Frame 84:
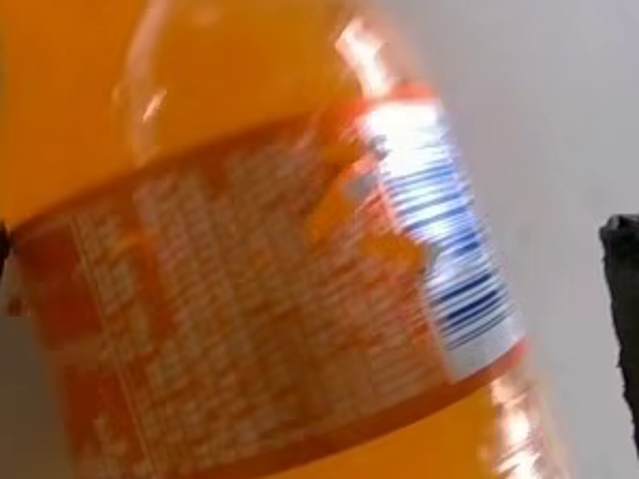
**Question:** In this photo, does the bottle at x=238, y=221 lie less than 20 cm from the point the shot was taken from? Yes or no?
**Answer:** yes

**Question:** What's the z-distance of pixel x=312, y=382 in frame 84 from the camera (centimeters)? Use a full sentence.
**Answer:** Looking through the camera, pixel x=312, y=382 in frame 84 is about 8.8 cm away.

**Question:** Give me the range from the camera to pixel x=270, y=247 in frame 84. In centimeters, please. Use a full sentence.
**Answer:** Pixel x=270, y=247 in frame 84 appears at a camera distance of 8.8 cm.

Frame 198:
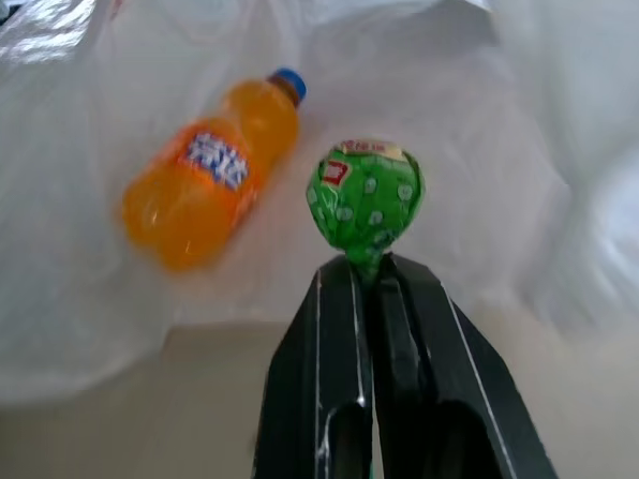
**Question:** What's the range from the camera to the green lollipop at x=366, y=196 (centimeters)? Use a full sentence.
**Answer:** Judging by eye, the green lollipop at x=366, y=196 is 8.2 cm from the camera.

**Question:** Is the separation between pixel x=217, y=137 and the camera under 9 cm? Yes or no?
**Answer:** no

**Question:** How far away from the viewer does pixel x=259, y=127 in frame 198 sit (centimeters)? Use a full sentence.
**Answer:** Looking through the camera, pixel x=259, y=127 in frame 198 is about 23.6 cm away.

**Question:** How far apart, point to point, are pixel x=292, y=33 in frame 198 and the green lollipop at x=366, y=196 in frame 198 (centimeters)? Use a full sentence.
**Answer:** The direct distance between pixel x=292, y=33 in frame 198 and the green lollipop at x=366, y=196 in frame 198 works out to 28.2 cm.

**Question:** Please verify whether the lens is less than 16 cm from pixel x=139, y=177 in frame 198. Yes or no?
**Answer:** no

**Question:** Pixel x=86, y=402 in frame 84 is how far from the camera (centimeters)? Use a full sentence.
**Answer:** Judging by eye, pixel x=86, y=402 in frame 84 is 8.3 cm from the camera.

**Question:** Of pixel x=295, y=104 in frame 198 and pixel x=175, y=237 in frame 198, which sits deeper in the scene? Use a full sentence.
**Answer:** Between pixel x=295, y=104 in frame 198 and pixel x=175, y=237 in frame 198, the one lying at greater depth is pixel x=295, y=104 in frame 198.

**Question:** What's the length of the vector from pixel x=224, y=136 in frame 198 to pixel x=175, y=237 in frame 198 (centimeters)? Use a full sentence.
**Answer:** The estimated distance from pixel x=175, y=237 in frame 198 to pixel x=224, y=136 in frame 198 is 6.1 cm.

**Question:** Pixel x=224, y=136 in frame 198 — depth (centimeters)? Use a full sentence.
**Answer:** Relative to the camera, pixel x=224, y=136 in frame 198 sits at a depth of 22.5 cm.

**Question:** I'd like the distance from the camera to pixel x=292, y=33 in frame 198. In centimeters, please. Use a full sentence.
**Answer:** The camera depth at pixel x=292, y=33 in frame 198 is 31.9 cm.

